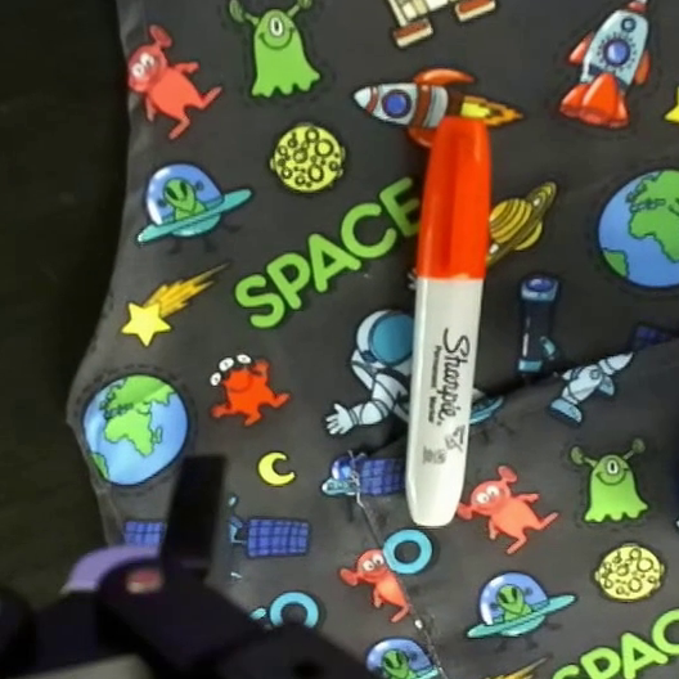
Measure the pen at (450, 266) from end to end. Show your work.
Physical size ≈ 13.7 cm
Edge pixels: (433, 525), (461, 117)
Size in the image = √((461 - 433)² + (525 - 117)²) = 409 px
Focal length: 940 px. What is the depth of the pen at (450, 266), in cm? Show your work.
Distance from the camera = focal length · physical size / size in the image = 940 · 13.7 / 409 = 31.5 cm
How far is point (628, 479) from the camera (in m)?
0.338
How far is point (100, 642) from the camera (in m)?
0.111
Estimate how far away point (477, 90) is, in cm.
30.4
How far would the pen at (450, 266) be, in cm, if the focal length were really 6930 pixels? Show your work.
Distance from the camera = focal length · physical size / size in the image = 6930 · 13.7 / 409 = 232.1 cm
